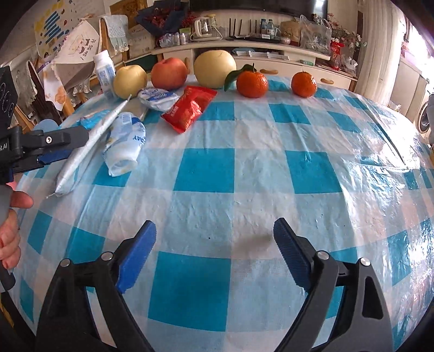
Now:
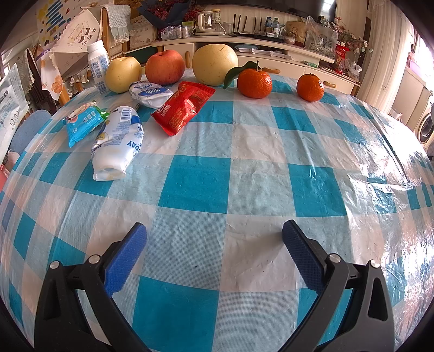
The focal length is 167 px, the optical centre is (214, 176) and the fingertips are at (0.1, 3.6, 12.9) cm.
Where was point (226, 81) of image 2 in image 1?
[226, 83]
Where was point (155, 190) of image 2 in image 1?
[170, 177]
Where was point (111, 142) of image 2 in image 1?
[119, 141]
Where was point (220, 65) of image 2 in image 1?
[220, 69]
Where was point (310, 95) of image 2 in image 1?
[304, 91]
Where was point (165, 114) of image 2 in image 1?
[174, 114]
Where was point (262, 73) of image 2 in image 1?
[258, 74]
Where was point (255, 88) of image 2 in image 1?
[253, 88]
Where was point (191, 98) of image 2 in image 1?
[196, 100]
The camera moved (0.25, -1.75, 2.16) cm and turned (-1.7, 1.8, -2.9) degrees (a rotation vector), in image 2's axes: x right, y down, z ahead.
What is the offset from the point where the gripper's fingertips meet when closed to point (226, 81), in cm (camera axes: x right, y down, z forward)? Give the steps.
In image 1: (226, 83)
Lens distortion: too large to triangulate
Estimated depth ≈ 24.2 cm
Right of the camera ≈ 1.9 cm
Down from the camera ≈ -15.8 cm
Offset = (right, down, depth) − fingertips = (1.9, -15.8, 24.2) − (0.1, 3.6, 12.9) = (1.8, -19.4, 11.3) cm
Between the fingers? no
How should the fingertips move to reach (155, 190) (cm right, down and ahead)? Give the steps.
In image 1: (170, 177)
Lens distortion: too large to triangulate
Estimated depth ≈ 13.5 cm
Right of the camera ≈ -5.0 cm
Down from the camera ≈ 1.2 cm
Offset = (right, down, depth) − fingertips = (-5.0, 1.2, 13.5) − (0.1, 3.6, 12.9) = (-5.1, -2.4, 0.6) cm
Between the fingers? no
